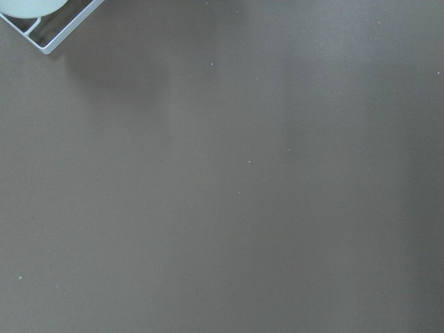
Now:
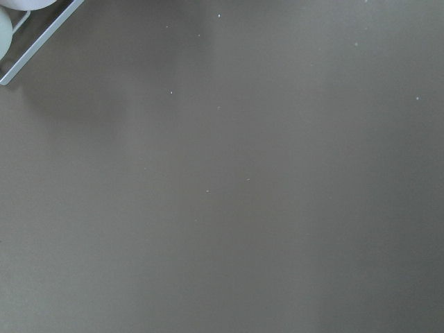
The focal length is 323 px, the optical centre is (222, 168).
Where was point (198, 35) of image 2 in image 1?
[236, 11]
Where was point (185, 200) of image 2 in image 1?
[229, 172]
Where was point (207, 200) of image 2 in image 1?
[251, 171]
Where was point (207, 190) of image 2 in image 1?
[251, 161]
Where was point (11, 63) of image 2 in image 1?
[54, 33]
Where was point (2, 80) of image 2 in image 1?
[44, 48]
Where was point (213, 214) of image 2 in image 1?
[258, 185]
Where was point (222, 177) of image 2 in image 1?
[265, 148]
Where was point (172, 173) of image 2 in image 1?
[215, 143]
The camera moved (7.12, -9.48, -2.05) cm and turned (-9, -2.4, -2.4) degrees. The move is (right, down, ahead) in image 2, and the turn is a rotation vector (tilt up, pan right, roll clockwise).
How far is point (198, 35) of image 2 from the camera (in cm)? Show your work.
In image 1: (236, 11)
Lens distortion: small
Corrected for the turn = (236, 11) rotated by (9, 2.4, 2.4) degrees = (260, -57)
Parallax in y = -57 - 35 = -92 px
Pixels from centre = -57 - 168 = -225 px
Depth = (focal length * move down - pixels from centre * move ahead) / parallax = (323 * (-9.48) - (-225) * (-2.05)) / (-92) = (-3062.04 - 461.25) / (-92) = -3523.29 / (-92) = 38.3 cm
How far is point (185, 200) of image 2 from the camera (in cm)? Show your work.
In image 1: (229, 172)
Lens distortion: small
Corrected for the turn = (229, 172) rotated by (9, 2.4, 2.4) degrees = (244, 121)
Parallax in y = 121 - 200 = -79 px
Pixels from centre = 121 - 168 = -47 px
Depth = (focal length * move down - pixels from centre * move ahead) / parallax = (323 * (-9.48) - (-47) * (-2.05)) / (-79) = (-3062.04 - 96.35) / (-79) = -3158.39 / (-79) = 40.0 cm
